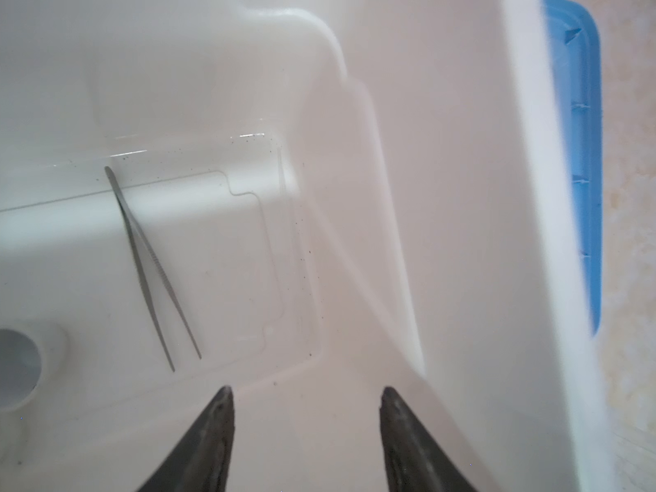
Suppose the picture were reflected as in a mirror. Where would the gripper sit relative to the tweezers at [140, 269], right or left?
Left.
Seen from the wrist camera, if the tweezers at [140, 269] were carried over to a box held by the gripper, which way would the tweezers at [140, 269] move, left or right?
Right.
